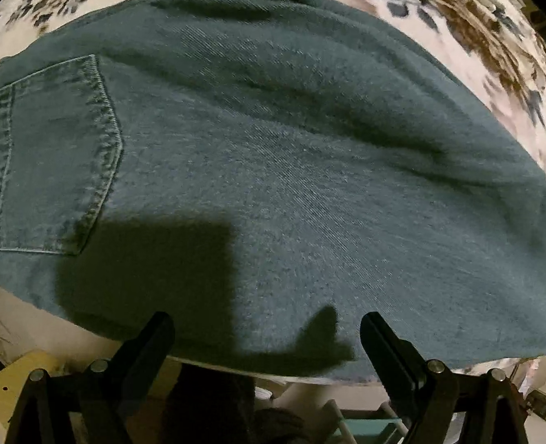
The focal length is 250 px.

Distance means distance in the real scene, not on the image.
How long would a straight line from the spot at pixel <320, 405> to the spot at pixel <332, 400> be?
They're about 4.9 centimetres apart.
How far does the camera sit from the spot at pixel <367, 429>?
I'd estimate 65.9 centimetres.
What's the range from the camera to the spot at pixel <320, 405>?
Its depth is about 73.4 centimetres.
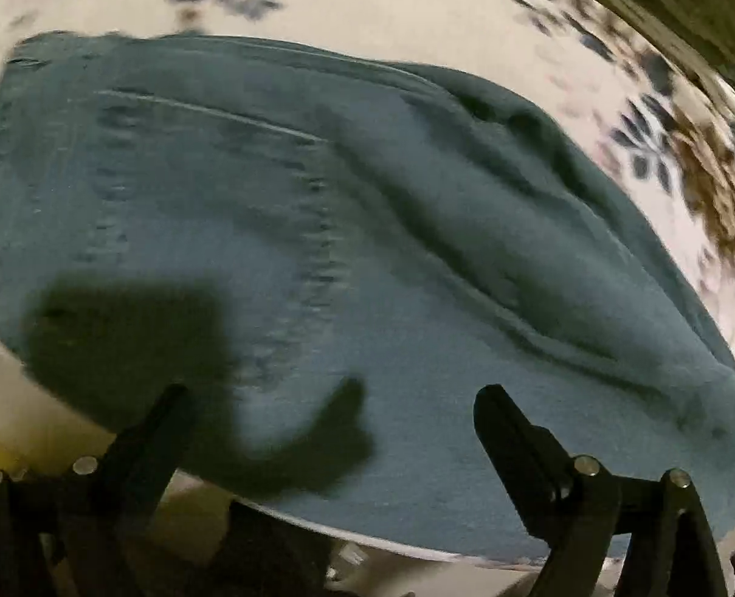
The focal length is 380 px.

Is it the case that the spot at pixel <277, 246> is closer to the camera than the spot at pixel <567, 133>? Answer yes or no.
Yes.
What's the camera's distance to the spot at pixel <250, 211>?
About 17.4 centimetres from the camera.
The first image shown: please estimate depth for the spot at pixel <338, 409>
It's 73.4 centimetres away.
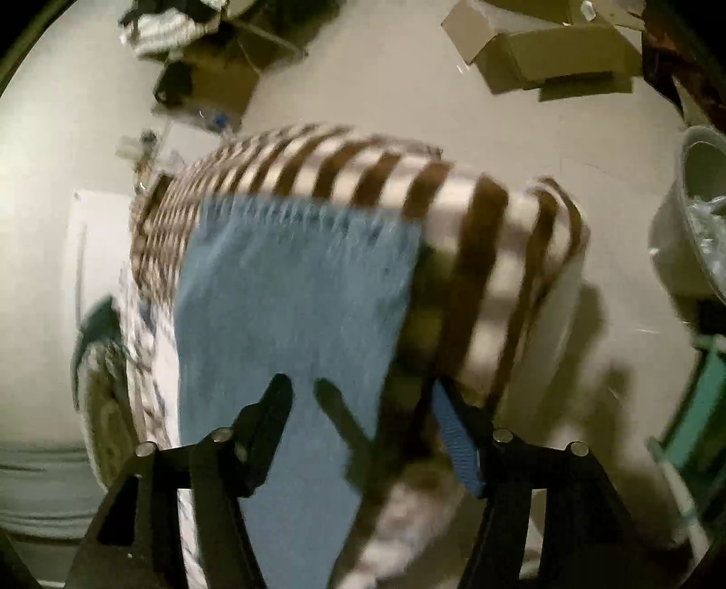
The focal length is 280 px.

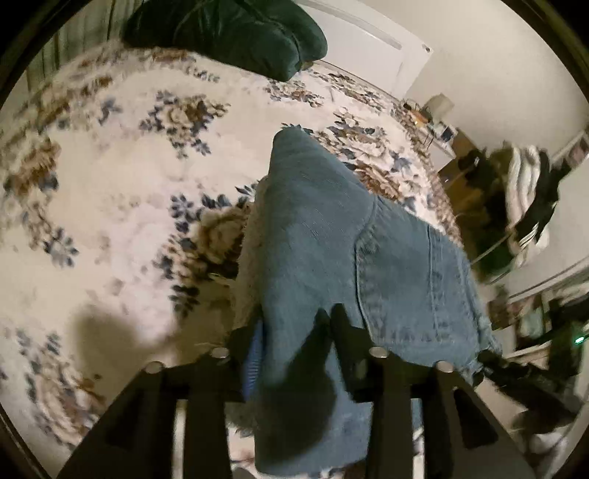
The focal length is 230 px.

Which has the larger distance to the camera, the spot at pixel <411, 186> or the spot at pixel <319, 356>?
That's the spot at pixel <411, 186>.
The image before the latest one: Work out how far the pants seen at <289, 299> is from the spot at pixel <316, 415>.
About 5.6 centimetres apart.
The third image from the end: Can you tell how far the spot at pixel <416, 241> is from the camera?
18.4 centimetres, roughly.
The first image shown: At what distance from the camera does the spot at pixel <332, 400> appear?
74.0 centimetres.
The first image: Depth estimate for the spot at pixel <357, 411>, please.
74.9 centimetres, roughly.
